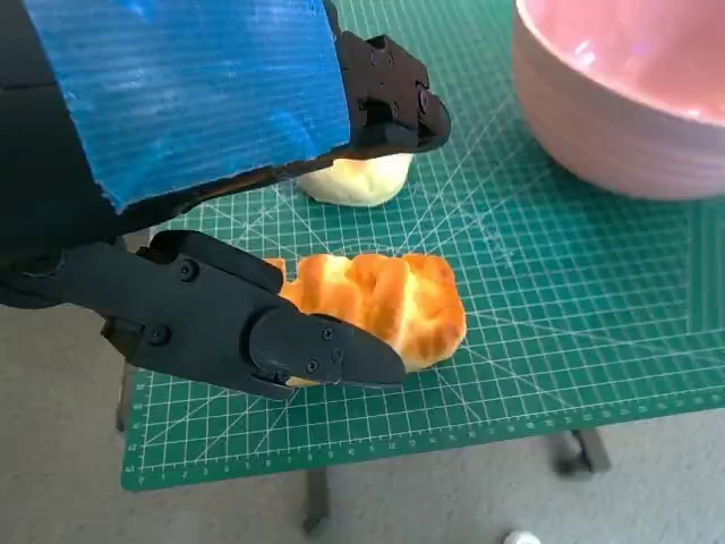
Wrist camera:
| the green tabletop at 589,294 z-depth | 10.0in. |
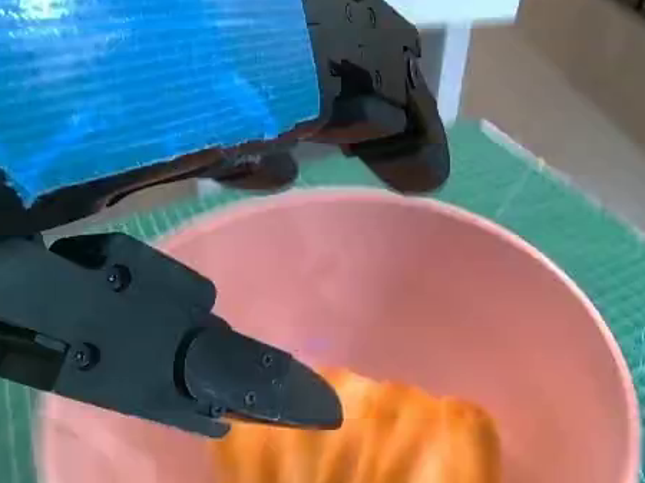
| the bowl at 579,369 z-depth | 8.2in. |
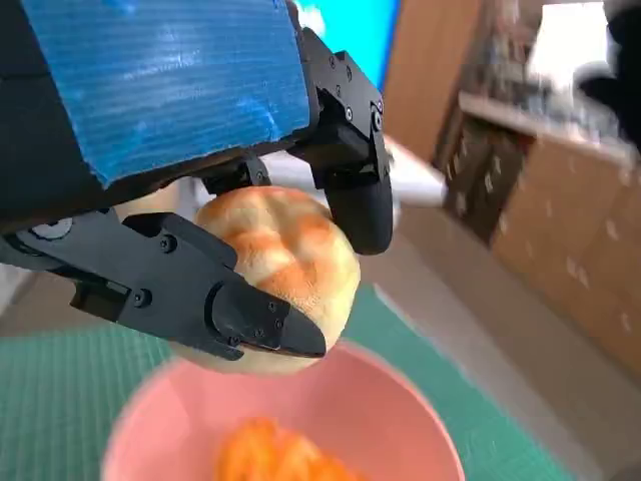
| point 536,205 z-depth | 94.2in. |
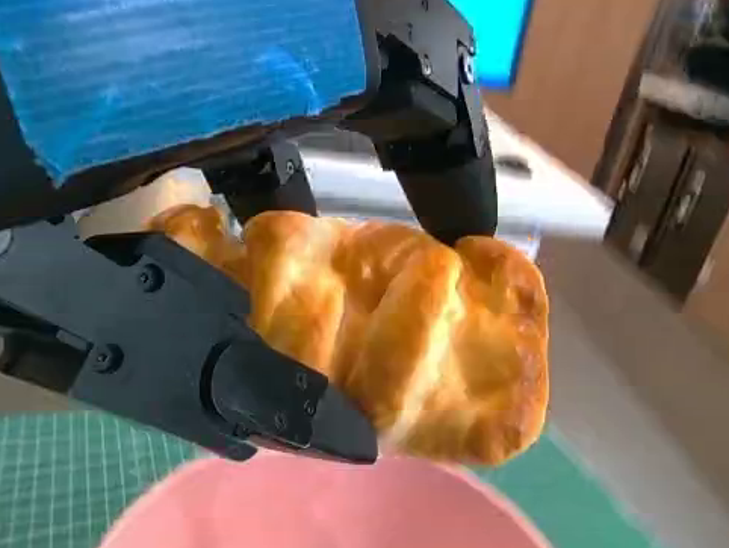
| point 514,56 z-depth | 42.9in. |
